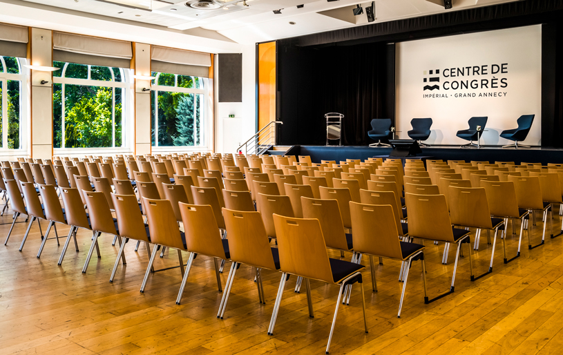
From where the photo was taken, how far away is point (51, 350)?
298 centimetres

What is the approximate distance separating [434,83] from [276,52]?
535 cm

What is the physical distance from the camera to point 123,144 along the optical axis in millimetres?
16328

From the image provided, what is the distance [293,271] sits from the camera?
3297 mm

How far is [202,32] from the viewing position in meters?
16.2

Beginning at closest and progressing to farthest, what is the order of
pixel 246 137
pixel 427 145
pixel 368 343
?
pixel 368 343
pixel 427 145
pixel 246 137

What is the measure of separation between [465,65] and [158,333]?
14.0 m

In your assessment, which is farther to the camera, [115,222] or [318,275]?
[115,222]

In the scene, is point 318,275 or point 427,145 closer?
point 318,275

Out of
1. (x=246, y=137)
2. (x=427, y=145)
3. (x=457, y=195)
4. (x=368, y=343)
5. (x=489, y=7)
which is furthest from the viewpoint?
(x=246, y=137)

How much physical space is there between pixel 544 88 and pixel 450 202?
10.5m

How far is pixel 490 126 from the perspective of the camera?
47.3 feet

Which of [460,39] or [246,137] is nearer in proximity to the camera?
[460,39]

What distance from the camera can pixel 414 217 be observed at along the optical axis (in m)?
4.26

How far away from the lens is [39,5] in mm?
12391

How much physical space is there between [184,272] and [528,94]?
41.6ft

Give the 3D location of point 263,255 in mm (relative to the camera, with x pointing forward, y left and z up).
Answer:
(3424, 128, -555)

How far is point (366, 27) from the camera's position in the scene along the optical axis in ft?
46.8

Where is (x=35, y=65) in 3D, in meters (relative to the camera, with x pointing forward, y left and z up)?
(13.20, 6.77, 3.07)

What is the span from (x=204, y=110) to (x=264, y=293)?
15.3 meters

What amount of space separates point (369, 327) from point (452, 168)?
19.1 feet

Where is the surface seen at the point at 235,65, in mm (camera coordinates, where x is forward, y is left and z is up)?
(17906, 1729, 4193)

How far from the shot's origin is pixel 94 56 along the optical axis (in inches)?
588
